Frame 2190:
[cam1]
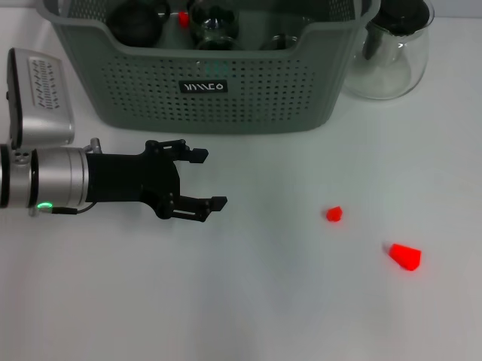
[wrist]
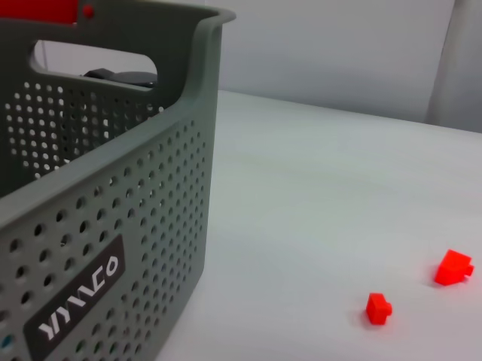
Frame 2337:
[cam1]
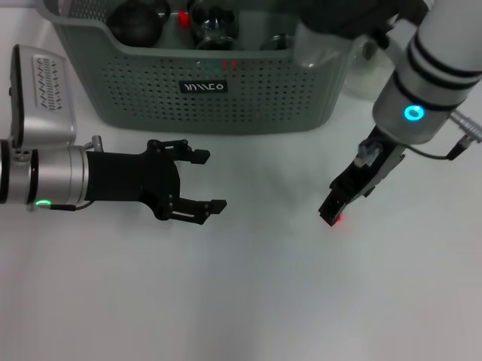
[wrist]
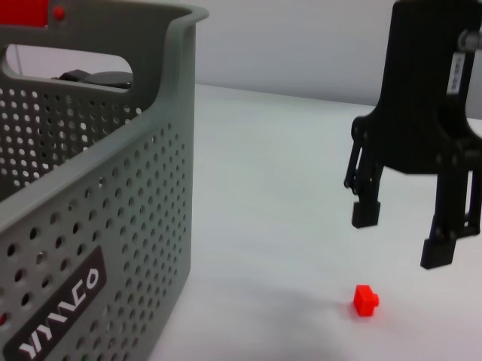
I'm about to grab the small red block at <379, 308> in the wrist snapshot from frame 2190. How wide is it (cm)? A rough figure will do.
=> ~2 centimeters
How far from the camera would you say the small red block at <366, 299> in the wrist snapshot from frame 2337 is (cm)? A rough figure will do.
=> ~32 centimeters
